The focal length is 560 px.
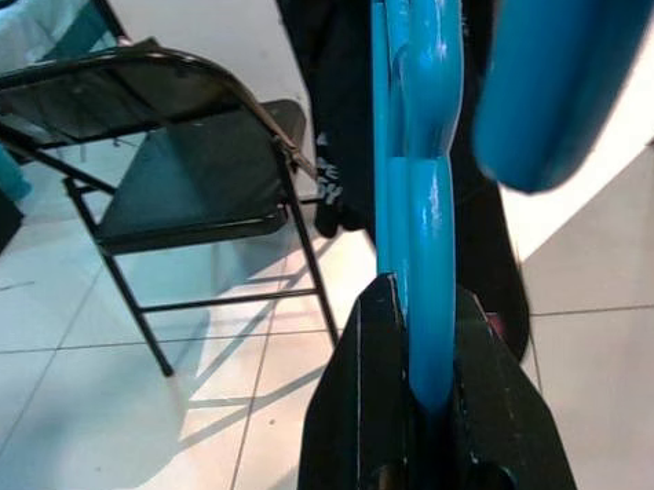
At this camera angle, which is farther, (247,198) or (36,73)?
(247,198)

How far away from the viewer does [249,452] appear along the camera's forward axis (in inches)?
40.73

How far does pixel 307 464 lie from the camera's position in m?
0.066

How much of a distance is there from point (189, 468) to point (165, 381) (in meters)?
0.208

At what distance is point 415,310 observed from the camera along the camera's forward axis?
0.234ft

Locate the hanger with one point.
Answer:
(420, 168)

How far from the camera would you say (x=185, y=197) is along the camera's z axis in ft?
3.220

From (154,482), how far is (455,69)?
1123mm

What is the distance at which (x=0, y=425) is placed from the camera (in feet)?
4.100

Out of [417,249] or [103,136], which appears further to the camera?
[103,136]

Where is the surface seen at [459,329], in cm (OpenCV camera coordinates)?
(1.9, 1.2, 8.0)

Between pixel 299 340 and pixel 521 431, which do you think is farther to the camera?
pixel 299 340

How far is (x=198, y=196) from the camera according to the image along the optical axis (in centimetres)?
97.5

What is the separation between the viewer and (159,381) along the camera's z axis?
1198 mm

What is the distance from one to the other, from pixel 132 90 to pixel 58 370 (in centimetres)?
79.7

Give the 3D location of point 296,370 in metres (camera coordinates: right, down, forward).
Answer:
(-0.058, 0.247, 1.118)

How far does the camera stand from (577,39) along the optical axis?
0.207 feet

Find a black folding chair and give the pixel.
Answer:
(186, 182)

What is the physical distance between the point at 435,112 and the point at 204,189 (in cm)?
93.7
